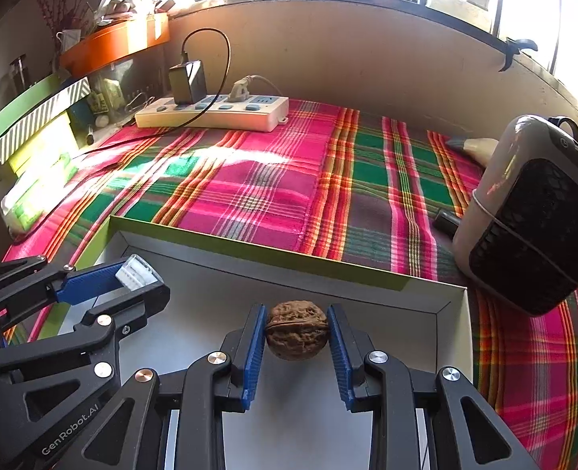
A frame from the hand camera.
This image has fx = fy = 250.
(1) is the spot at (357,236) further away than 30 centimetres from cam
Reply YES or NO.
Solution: NO
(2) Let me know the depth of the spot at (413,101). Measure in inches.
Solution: 13.9 inches
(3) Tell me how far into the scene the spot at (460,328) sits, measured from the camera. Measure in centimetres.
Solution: 10.1 centimetres
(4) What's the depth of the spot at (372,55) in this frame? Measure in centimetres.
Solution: 32.4 centimetres
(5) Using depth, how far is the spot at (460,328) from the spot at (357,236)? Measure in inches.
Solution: 4.0 inches
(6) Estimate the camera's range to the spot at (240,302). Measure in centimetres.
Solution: 14.3 centimetres
